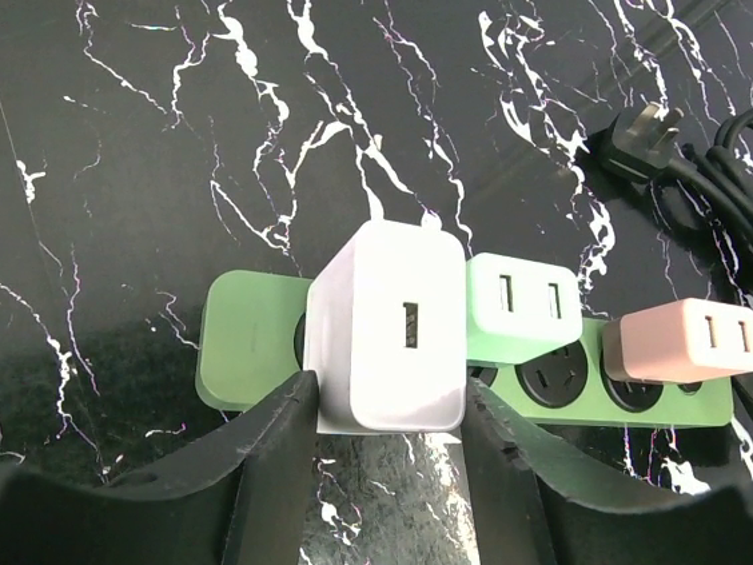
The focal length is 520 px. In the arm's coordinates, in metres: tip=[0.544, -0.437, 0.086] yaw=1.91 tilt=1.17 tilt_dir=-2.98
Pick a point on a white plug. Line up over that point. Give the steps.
White plug: pixel (389, 327)
Where the gripper would land: (390, 393)
Gap right in the image: about -0.009 m
Gap up in the image: about 0.013 m
Image right, in the arm's axes = (cos(yaw), sin(yaw)) = (cos(1.91), sin(1.91)) = (-0.333, 0.943)
Image up, in the arm's axes = (-sin(yaw), cos(yaw)) = (-0.943, -0.333)
Move = gap right * image right + gap up * image up = -0.009 * (-0.333, 0.943) + 0.013 * (-0.943, -0.333) = (-0.009, -0.013) m
Goal = tip + move = (0.544, -0.437) + (-0.009, -0.013) = (0.535, -0.450) m
Distance to move = sqrt((-0.009)^2 + (-0.013)^2) = 0.016 m
Lined up before moving (within 0.02 m)? 0.016 < 0.02, so yes
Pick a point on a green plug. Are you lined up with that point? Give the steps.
Green plug: pixel (522, 307)
Where the gripper would land: (390, 393)
Gap right in the image: about 0.038 m
Gap up in the image: about 0.026 m
Image right, in the arm's axes = (cos(yaw), sin(yaw)) = (cos(1.91), sin(1.91)) = (-0.333, 0.943)
Image up, in the arm's axes = (-sin(yaw), cos(yaw)) = (-0.943, -0.333)
Move = gap right * image right + gap up * image up = 0.038 * (-0.333, 0.943) + 0.026 * (-0.943, -0.333) = (-0.037, 0.027) m
Goal = tip + move = (0.544, -0.437) + (-0.037, 0.027) = (0.507, -0.410) m
Distance to move = sqrt((-0.037)^2 + 0.027^2) = 0.046 m
Lined up (within 0.02 m)? 0.046 >= 0.02, so no
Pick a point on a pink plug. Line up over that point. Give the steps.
Pink plug: pixel (682, 347)
Where the gripper would land: (390, 393)
Gap right in the image: about 0.109 m
Gap up in the image: about 0.022 m
Image right, in the arm's axes = (cos(yaw), sin(yaw)) = (cos(1.91), sin(1.91)) = (-0.333, 0.943)
Image up, in the arm's axes = (-sin(yaw), cos(yaw)) = (-0.943, -0.333)
Move = gap right * image right + gap up * image up = 0.109 * (-0.333, 0.943) + 0.022 * (-0.943, -0.333) = (-0.057, 0.095) m
Goal = tip + move = (0.544, -0.437) + (-0.057, 0.095) = (0.487, -0.342) m
Distance to move = sqrt((-0.057)^2 + 0.095^2) = 0.111 m
Lined up before moving (within 0.02 m)? 0.111 >= 0.02, so no
